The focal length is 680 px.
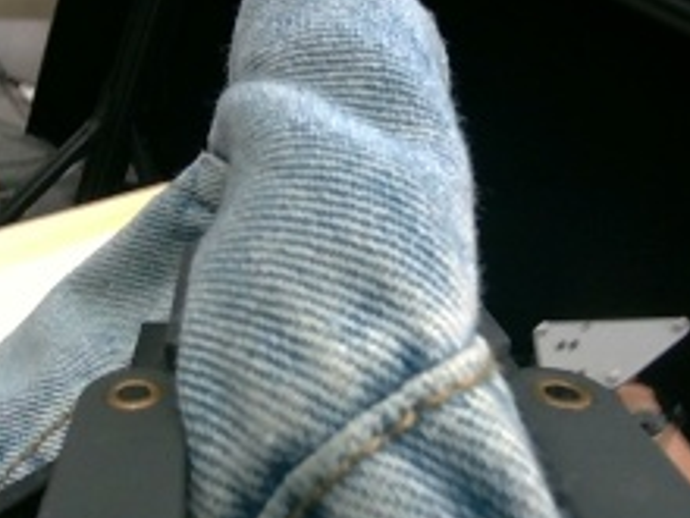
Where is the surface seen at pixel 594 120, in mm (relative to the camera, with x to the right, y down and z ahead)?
(381, -215, 1108)

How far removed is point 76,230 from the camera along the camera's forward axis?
664 mm

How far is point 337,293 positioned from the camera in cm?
7.5

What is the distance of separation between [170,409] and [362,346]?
0.074 ft

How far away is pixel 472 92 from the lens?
1186mm

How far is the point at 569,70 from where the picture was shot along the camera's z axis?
110.3 cm

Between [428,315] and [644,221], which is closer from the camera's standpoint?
[428,315]

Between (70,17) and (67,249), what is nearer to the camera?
(67,249)

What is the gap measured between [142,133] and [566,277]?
1.034m

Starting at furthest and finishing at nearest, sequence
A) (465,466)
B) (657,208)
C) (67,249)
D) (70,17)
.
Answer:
(70,17), (657,208), (67,249), (465,466)

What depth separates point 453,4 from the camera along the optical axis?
115.9cm

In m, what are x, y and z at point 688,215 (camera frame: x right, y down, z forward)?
(0.506, -0.067, 1.089)

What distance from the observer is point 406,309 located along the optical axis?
7.5cm

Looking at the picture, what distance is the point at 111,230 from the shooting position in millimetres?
692

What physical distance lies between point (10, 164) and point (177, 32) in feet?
1.897

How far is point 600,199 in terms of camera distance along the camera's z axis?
1.140 metres
